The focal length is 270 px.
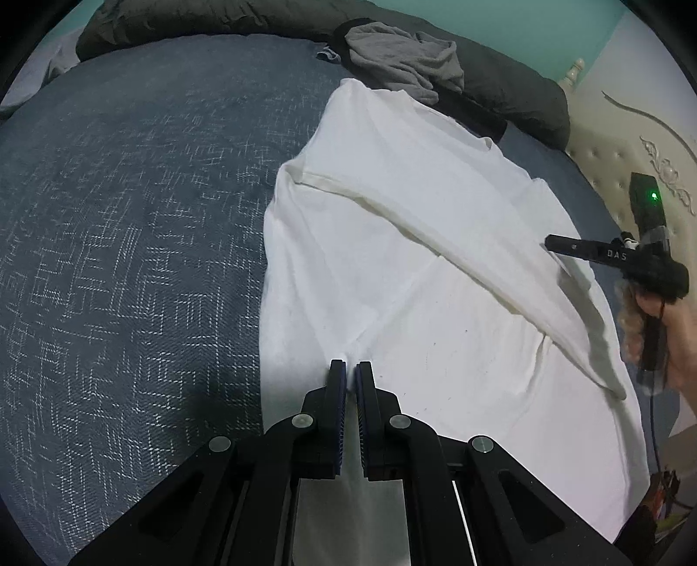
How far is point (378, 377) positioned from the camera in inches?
4.90

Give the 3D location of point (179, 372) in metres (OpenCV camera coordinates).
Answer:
(-0.072, 0.032, 0.095)

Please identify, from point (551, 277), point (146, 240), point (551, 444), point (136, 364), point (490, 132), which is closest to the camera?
point (136, 364)

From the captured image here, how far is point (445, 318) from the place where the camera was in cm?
15.5

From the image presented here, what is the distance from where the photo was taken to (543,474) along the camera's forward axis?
0.407ft

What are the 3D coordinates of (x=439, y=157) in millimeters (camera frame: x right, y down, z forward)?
(96, -147, 248)

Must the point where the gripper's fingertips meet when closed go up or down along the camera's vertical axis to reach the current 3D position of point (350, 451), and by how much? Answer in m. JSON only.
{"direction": "down", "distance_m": 0.031}

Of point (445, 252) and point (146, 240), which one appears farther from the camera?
point (445, 252)

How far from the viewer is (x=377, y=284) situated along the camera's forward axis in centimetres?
14.7

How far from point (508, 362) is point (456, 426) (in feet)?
0.21

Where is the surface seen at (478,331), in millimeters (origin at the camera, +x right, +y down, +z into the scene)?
(84, 23, 160)

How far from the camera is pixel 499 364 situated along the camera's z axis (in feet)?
0.51

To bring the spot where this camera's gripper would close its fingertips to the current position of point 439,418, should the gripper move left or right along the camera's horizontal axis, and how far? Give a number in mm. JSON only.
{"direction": "right", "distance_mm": 47}

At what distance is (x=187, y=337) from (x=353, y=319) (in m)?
0.08

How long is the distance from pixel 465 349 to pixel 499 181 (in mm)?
271

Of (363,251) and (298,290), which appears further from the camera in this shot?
(363,251)

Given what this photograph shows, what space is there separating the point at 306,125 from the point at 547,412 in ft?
1.05

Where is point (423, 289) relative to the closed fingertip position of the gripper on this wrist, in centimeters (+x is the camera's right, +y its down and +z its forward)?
(4.5, -3.9, 2.7)

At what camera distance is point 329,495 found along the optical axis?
9.1 cm

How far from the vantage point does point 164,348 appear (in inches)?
3.81

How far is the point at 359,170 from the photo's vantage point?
18.4 centimetres

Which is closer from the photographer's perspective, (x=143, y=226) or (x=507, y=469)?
(x=507, y=469)

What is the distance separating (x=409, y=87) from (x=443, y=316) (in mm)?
390

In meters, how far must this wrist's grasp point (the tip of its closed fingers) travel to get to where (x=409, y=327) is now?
0.04

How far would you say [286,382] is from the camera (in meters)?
0.11

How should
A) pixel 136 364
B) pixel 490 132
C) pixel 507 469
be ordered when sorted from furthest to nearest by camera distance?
1. pixel 490 132
2. pixel 136 364
3. pixel 507 469

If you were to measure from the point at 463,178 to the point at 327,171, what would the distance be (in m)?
0.16
